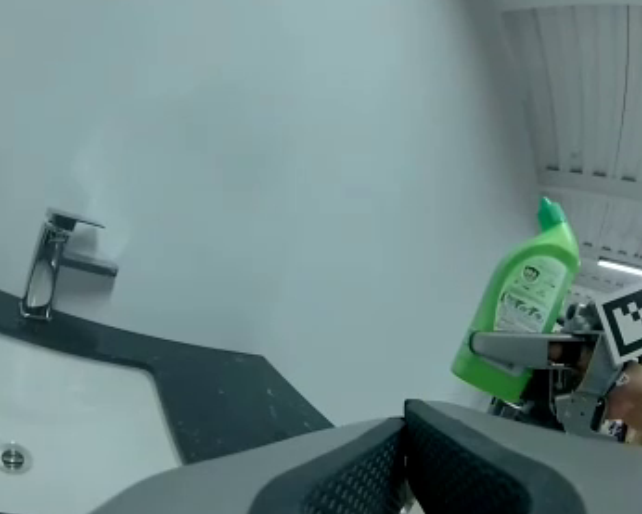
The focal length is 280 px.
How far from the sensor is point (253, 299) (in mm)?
687

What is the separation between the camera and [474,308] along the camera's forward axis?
5.293 ft

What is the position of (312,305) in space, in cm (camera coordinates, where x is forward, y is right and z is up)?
(80.0, -2.6, -13.5)

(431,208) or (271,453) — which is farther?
(431,208)

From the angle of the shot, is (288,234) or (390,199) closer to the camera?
(288,234)

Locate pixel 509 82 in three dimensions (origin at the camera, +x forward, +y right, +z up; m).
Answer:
(1.254, 1.028, 1.066)

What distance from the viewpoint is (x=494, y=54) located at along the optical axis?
109.7 cm

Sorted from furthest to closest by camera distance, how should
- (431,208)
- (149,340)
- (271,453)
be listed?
1. (431,208)
2. (149,340)
3. (271,453)

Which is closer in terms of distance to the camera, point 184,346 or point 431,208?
point 184,346

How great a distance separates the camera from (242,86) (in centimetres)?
55.2

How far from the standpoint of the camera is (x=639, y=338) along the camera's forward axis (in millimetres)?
134

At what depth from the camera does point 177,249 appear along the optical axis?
0.56 metres

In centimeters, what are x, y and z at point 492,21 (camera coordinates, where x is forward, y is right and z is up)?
(102.0, 77.7, 124.6)

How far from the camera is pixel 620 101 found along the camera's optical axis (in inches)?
39.22

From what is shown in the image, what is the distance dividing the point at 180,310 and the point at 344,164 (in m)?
0.53

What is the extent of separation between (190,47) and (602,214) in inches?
138.12

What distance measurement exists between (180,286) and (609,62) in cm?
221.8

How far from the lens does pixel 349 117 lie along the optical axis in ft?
2.38

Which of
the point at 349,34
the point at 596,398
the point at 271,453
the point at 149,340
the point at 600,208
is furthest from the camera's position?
the point at 600,208

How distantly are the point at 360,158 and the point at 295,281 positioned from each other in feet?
1.27

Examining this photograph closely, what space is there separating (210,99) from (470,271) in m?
1.45

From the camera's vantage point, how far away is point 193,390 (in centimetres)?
43.4

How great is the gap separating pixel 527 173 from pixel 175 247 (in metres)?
2.34
